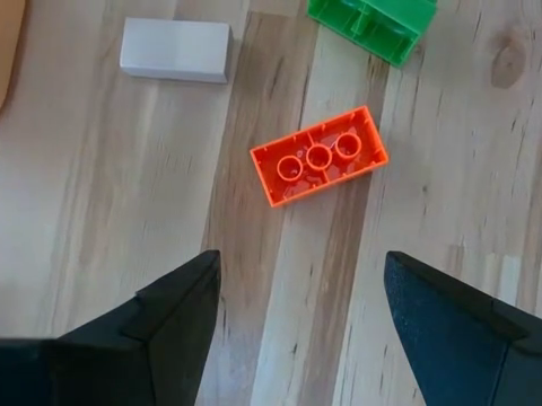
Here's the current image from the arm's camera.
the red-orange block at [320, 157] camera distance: 19.3 centimeters
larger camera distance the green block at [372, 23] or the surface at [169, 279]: The green block at [372, 23]
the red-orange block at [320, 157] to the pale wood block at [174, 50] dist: 10.1 centimeters
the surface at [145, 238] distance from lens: 21.0 centimeters
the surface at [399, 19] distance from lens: 18.0 centimeters
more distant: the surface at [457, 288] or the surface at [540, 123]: The surface at [540, 123]
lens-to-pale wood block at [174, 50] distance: 20.4 centimeters
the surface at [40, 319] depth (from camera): 21.0 centimeters
